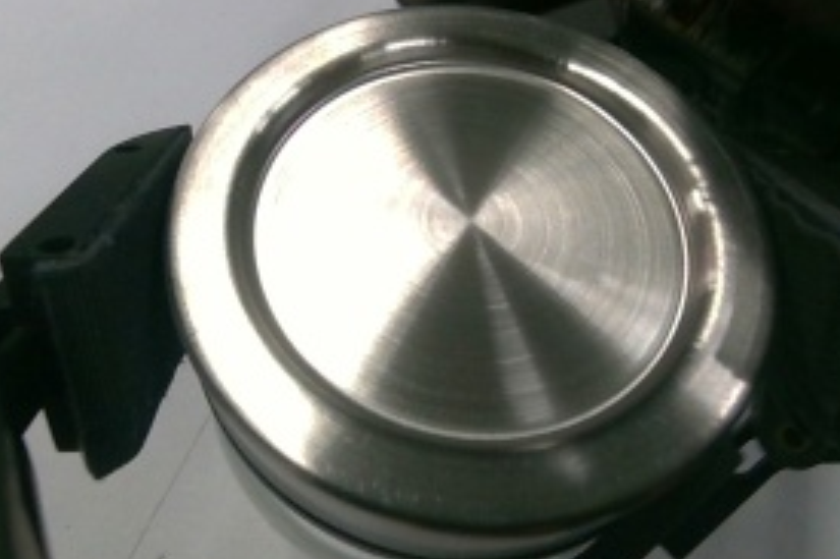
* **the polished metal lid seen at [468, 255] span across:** 6.8 cm.
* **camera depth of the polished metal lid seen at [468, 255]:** 7.8 cm.
